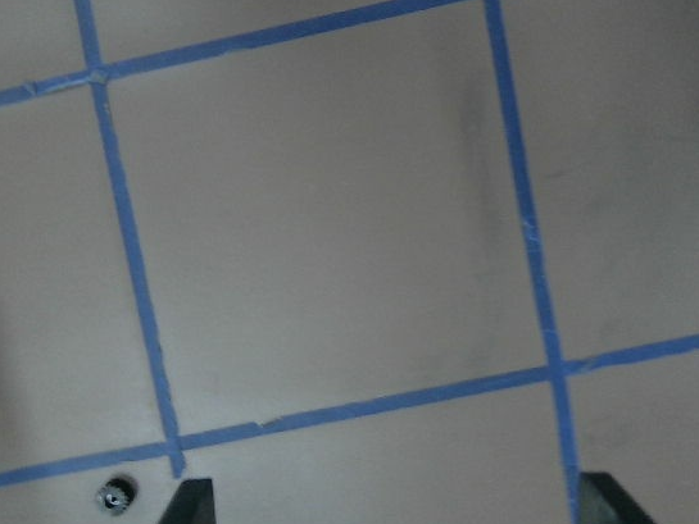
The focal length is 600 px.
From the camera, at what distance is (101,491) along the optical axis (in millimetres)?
374

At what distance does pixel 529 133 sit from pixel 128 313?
271 mm

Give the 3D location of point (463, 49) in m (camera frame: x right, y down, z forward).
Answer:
(0.068, -0.128, 0.361)

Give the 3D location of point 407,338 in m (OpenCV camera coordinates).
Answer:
(0.036, 0.048, 0.372)

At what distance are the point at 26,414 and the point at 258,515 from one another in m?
0.162

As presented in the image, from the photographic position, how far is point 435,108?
36.3 cm

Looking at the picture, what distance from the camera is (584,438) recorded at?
14.69 inches

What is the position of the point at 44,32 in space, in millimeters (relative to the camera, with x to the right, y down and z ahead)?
(-186, -140, 365)

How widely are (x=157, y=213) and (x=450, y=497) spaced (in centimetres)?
25.8

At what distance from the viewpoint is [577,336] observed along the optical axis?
370 millimetres

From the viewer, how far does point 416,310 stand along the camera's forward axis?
1.216ft

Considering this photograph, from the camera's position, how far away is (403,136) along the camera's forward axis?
0.365 metres

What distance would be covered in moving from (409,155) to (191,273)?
0.153 meters

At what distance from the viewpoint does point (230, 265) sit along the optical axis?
37.1cm

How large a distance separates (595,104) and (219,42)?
23.0 centimetres

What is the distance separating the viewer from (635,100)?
1.183 ft

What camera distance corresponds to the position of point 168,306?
0.373 m

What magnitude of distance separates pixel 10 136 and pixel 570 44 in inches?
13.61
